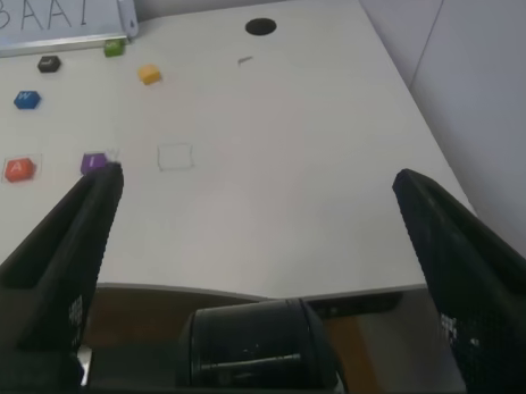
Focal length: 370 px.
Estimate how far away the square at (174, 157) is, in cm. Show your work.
True span ≈ 4.9 cm
Edges: (158, 158), (192, 156)
Apparent span = sqrt((192 - 158)^2 + (158 - 156)^2) = 34 px
Depth = focal length * true span / apparent span = 370 * 4.9 / 34 = 53.3 cm
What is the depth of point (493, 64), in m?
0.408
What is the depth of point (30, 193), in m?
0.511
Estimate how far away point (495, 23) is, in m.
0.398
